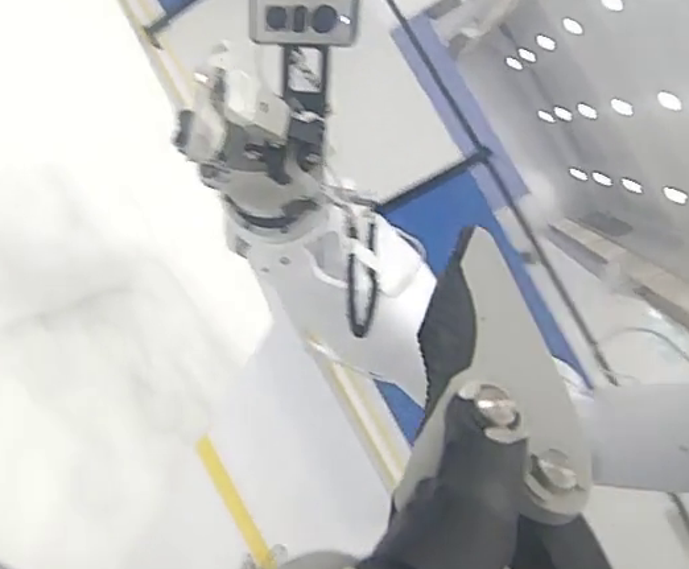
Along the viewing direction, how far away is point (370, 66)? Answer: 3226 millimetres
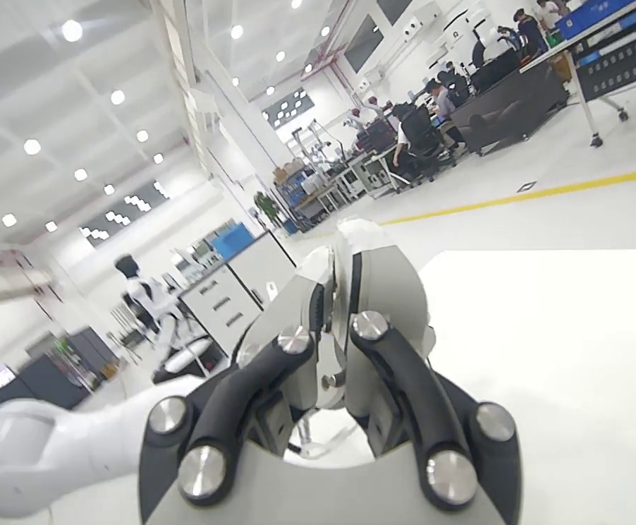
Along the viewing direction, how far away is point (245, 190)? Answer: 6525 millimetres
